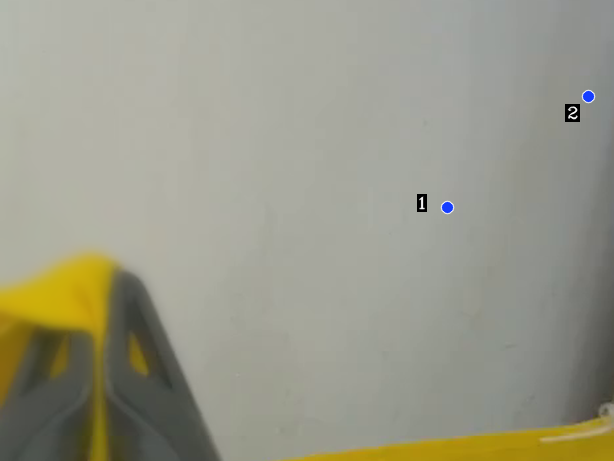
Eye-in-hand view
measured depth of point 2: 0.780 metres.
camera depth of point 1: 0.676 metres.
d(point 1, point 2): 0.225 metres.
